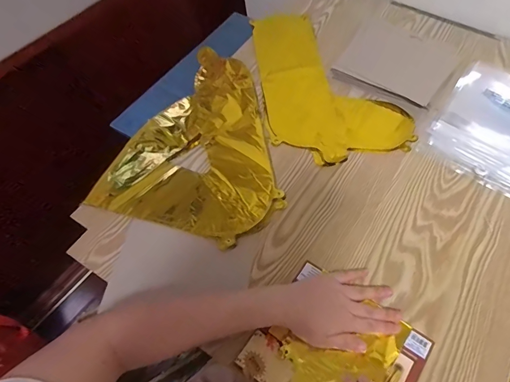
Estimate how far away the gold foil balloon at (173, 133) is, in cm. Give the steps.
Opposite edges: (241, 61), (120, 214)
Actual span: about 33.0 cm
Span in pixels = sqrt((241 - 120)^2 + (214 - 61)^2) = 195 px
Focal length: about 350 px
Distance from the camera = focal length * actual span / span in pixels = 350 * 33.0 / 195 = 59.2 cm
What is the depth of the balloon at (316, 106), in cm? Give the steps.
Opposite edges: (253, 22), (389, 151)
Actual span: about 35.7 cm
Span in pixels = sqrt((389 - 253)^2 + (151 - 22)^2) = 187 px
Distance from the camera = focal length * actual span / span in pixels = 350 * 35.7 / 187 = 66.8 cm
